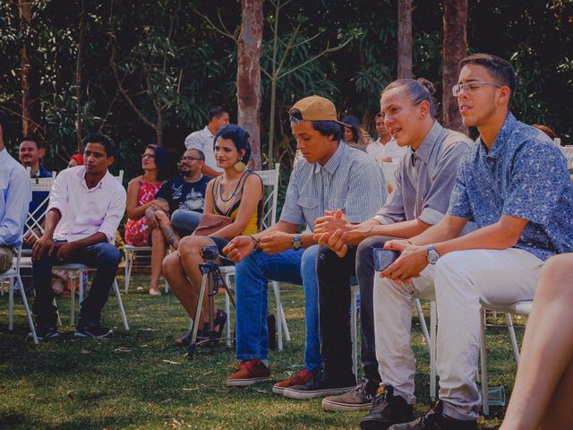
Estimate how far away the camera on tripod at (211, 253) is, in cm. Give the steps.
Endpoints: (201, 254), (219, 254)
True size ≈ 11.0 cm
Size in pixels = 219 - 201 = 18 px
Focal length ≈ 900 px
Distance from the camera = focal length * true size / size in pixels = 900 * 11.0 / 18 = 550.0 cm
